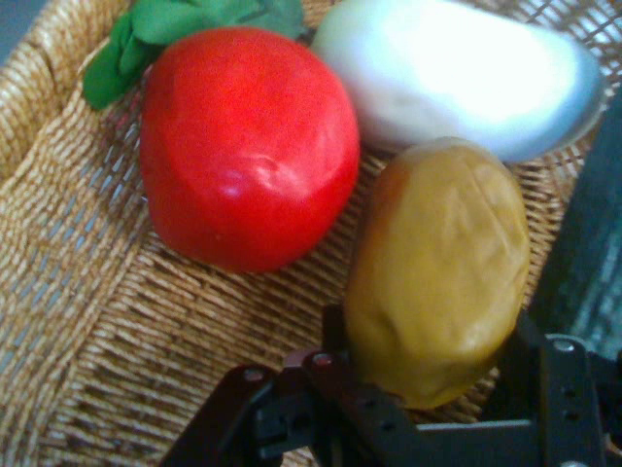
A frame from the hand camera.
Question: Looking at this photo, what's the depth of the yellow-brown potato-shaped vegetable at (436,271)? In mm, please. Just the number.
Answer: 146

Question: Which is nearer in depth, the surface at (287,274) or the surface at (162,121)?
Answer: surface at (162,121)

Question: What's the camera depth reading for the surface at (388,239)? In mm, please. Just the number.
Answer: 152

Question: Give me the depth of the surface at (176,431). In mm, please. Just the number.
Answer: 199

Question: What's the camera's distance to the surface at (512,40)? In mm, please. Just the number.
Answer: 210

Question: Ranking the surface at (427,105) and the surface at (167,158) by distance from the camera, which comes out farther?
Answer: surface at (427,105)

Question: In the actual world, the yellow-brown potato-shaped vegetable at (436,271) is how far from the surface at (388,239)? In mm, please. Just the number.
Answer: 15

